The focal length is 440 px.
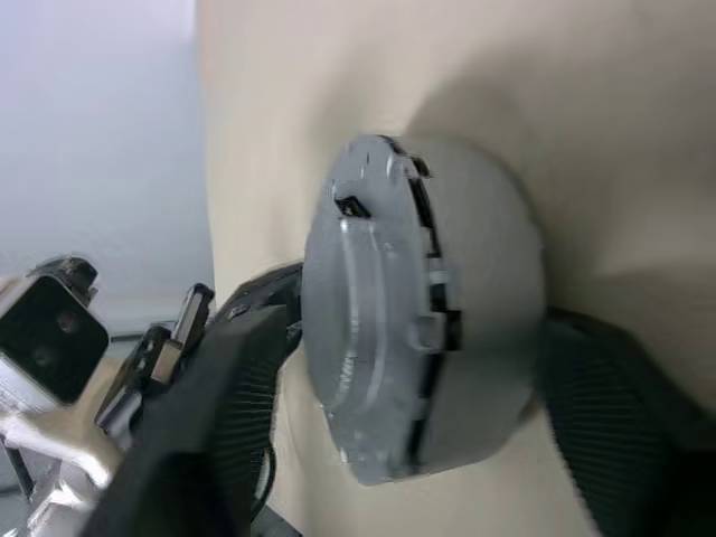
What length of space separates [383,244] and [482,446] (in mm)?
49

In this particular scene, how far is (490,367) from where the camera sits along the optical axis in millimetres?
85

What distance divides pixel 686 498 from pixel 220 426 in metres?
0.07

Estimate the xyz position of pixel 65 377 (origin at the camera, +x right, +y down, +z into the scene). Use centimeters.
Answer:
(-10.5, 3.9, 16.1)

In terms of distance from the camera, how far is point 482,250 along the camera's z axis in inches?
3.36

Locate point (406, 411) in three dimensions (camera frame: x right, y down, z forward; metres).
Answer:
(0.010, 0.027, 0.086)

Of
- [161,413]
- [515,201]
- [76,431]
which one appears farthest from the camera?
[76,431]

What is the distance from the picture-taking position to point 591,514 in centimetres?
7.4

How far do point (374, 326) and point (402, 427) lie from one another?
2.1 centimetres

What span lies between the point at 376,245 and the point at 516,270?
0.03 metres

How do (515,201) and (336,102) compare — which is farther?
(336,102)

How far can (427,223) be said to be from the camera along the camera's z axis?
0.272 ft

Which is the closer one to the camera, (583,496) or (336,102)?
(583,496)

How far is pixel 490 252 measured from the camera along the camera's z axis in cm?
8.6

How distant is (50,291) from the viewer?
0.17 m

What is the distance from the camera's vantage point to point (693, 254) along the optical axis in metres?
0.07

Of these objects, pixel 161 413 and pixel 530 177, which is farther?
pixel 530 177

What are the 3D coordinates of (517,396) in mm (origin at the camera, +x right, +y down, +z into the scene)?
(34, 26, 92)

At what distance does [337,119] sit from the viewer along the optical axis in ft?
0.65

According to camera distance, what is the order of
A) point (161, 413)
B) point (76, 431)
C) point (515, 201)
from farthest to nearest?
point (76, 431) → point (515, 201) → point (161, 413)

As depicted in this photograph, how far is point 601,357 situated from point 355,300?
4.6 cm

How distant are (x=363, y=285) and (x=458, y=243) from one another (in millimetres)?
21

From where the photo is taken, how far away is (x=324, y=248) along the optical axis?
0.12 meters
